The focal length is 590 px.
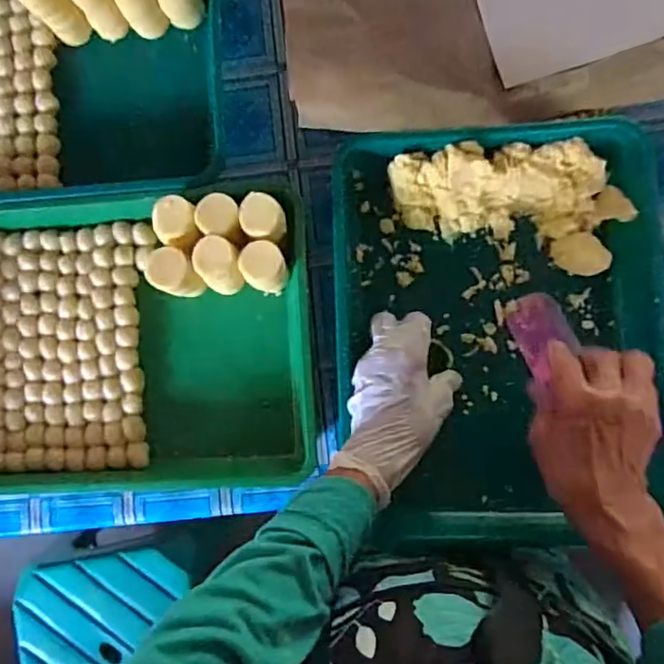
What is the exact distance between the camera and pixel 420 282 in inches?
22.01

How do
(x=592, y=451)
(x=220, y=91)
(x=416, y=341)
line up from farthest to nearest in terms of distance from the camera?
(x=220, y=91)
(x=416, y=341)
(x=592, y=451)

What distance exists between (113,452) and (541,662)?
15.12 inches

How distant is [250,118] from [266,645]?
44.4 cm

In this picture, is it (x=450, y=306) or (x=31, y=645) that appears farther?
(x=31, y=645)

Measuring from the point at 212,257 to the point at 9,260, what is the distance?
216 millimetres

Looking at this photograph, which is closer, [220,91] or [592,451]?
[592,451]

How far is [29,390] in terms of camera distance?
1.781 feet

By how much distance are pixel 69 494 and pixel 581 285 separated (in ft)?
1.687

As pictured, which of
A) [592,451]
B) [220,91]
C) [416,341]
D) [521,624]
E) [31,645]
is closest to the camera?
[521,624]

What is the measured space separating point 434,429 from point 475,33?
37.9cm

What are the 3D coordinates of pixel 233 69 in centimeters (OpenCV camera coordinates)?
(-9.3, -24.7, 55.0)

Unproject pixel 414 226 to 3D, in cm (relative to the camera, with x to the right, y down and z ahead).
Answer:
(7.5, -9.9, 55.7)

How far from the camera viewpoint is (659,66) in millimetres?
540

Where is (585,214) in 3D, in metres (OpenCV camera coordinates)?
(0.223, -0.104, 0.541)

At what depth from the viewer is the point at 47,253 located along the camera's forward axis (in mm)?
554

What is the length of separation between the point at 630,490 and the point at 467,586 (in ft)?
0.408

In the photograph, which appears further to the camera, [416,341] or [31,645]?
[31,645]

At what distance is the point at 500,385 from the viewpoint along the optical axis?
54.4cm

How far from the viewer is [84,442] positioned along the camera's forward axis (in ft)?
1.769

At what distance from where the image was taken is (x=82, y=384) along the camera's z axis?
54.5 cm

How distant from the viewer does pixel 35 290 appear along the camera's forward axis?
1.810 feet

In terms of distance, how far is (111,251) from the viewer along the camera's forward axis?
21.79 inches
